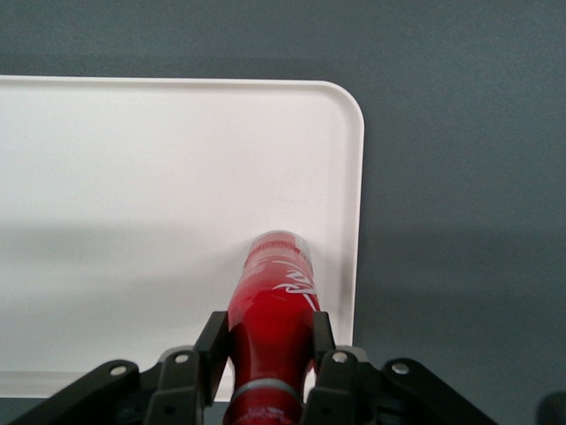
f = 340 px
### How far back from the lens is the tray near (x=133, y=177)?
0.273 m

### Please report how much more distance separates the camera from pixel (x=544, y=16) than from the coke bottle near (x=275, y=305).
0.092 m

### Check the photo: how much farther is pixel (x=502, y=389) than pixel (x=299, y=137)?
0.041 m

